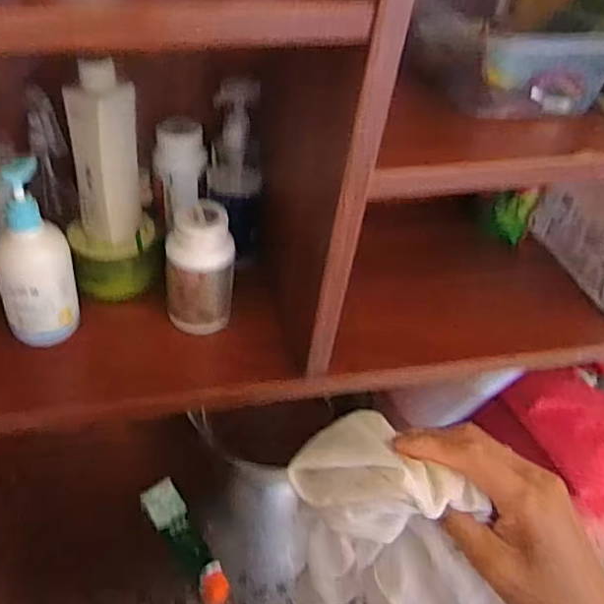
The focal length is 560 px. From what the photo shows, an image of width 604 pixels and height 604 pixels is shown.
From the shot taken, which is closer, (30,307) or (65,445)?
(30,307)

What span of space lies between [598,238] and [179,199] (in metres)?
0.428

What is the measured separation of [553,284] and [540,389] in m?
0.254

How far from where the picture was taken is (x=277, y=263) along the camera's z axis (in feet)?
1.926

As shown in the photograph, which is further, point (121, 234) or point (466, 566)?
point (121, 234)

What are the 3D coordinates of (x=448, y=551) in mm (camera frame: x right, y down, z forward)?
(81, 146, 366)

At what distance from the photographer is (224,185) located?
0.550 metres

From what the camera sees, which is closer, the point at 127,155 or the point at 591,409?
the point at 127,155

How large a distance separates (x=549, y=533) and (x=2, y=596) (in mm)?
599

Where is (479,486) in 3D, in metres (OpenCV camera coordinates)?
(0.094, 0.102, 0.346)

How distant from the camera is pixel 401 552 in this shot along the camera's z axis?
1.231ft

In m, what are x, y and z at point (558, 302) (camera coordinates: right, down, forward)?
(0.251, -0.003, 0.633)

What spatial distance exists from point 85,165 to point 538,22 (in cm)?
43.9

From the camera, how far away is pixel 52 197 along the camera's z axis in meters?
0.552

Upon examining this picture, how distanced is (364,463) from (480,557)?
0.086m

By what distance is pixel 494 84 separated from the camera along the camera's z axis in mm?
476

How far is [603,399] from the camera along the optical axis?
76.5 cm

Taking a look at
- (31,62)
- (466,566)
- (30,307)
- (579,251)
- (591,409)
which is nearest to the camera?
(466,566)

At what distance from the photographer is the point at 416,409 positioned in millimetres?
851

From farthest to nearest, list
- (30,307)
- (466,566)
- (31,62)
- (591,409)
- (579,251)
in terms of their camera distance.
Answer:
(591,409) > (579,251) > (31,62) > (30,307) > (466,566)

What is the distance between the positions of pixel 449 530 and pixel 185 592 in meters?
0.438

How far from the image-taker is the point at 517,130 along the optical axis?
0.487 meters

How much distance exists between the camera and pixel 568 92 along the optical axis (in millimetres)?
477
